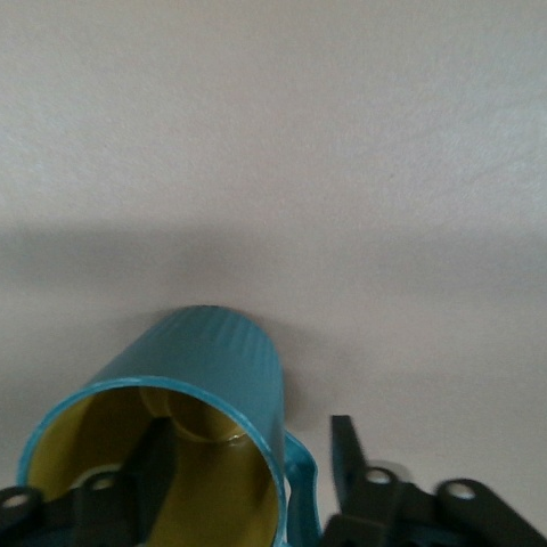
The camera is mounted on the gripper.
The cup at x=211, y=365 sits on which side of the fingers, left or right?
left

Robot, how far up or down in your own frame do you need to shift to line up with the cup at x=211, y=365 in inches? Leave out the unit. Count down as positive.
-1.2

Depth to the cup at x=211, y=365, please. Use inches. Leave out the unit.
6.0

